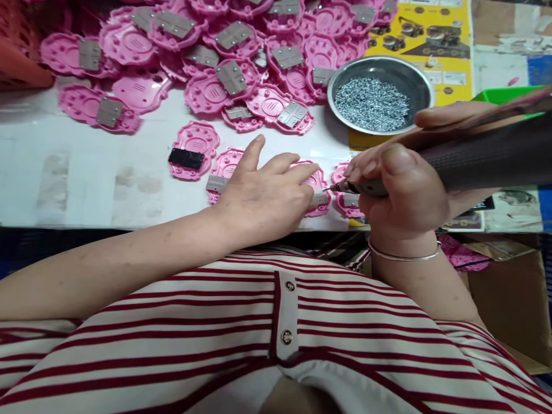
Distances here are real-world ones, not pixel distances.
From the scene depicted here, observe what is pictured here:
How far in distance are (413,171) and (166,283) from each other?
188 mm

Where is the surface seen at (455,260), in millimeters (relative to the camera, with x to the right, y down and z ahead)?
(458, 178, 458)

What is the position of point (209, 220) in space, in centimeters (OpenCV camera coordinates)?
(-5.5, 1.4, 15.6)

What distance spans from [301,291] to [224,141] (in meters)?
0.25

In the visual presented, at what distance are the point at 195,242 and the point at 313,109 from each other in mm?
261

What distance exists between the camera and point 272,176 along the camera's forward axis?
0.539 ft

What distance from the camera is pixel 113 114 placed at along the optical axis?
22.5 centimetres

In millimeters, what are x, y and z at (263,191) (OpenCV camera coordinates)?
(-10, -18, 160)

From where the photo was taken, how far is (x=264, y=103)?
0.773 ft

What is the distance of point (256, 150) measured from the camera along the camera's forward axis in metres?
0.17

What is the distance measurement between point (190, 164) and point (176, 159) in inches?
0.71

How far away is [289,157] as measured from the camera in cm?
17.6

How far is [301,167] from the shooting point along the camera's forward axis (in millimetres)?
180

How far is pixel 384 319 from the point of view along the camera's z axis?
0.504 ft

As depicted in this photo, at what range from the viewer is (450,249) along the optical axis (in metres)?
0.46

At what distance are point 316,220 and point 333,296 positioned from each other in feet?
0.36

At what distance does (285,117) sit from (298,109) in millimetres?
22

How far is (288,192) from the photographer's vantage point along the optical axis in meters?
0.16
